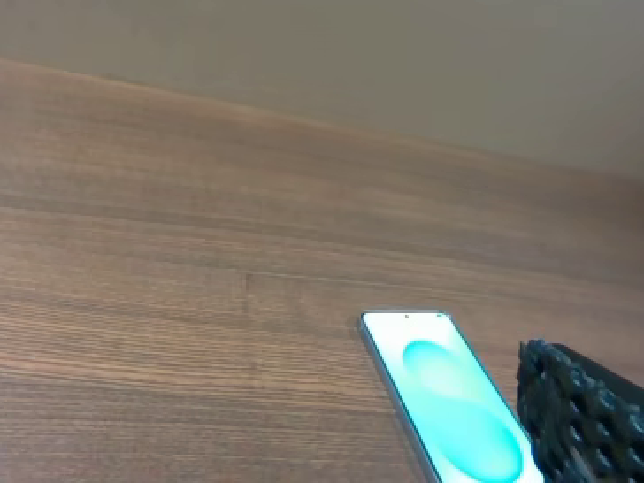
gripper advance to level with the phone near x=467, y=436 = 0.15 metres
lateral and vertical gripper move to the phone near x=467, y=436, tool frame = right 0.11 metres, then down 0.20 metres
